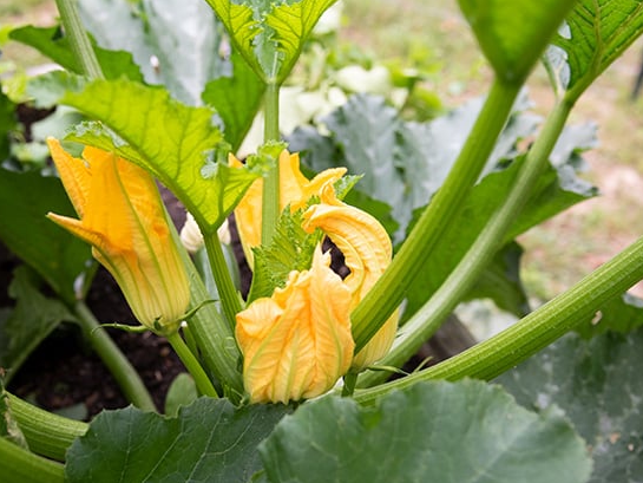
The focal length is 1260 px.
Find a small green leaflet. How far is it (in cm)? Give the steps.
Pixel: (166, 145)
Edges: (84, 89), (242, 195)
Size in the image = √((242 - 84)² + (195 - 89)²) = 190 px
True size ≈ 10.0 cm
Depth = focal length × true size / size in the image = 1260 × 10.0 / 190 = 66.3 cm
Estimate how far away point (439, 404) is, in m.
0.619
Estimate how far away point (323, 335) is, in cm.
67.5
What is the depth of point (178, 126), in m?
0.650
